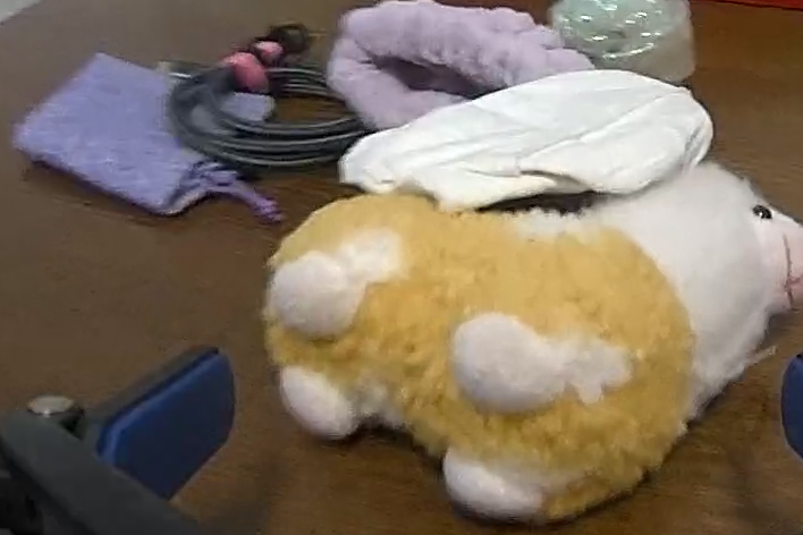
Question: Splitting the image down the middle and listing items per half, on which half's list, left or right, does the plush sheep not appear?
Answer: Left.

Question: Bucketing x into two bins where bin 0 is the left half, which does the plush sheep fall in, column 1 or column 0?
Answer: Column 1.

